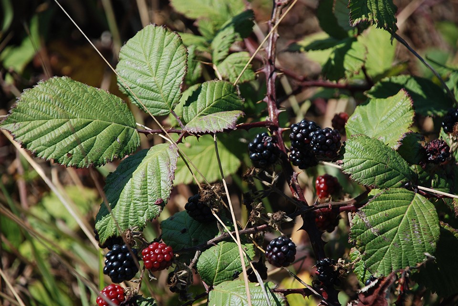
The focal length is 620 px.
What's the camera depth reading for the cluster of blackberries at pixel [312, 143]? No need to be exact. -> 0.33 metres
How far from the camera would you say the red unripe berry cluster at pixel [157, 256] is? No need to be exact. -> 0.31 metres
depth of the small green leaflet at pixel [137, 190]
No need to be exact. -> 0.32 metres
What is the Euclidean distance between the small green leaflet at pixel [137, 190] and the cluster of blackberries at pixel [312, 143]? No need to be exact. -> 0.10 metres
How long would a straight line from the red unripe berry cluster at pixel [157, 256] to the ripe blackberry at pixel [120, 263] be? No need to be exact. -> 0.02 metres
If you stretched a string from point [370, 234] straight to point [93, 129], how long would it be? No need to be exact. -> 0.15 metres
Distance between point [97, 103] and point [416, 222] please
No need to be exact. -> 0.18 metres
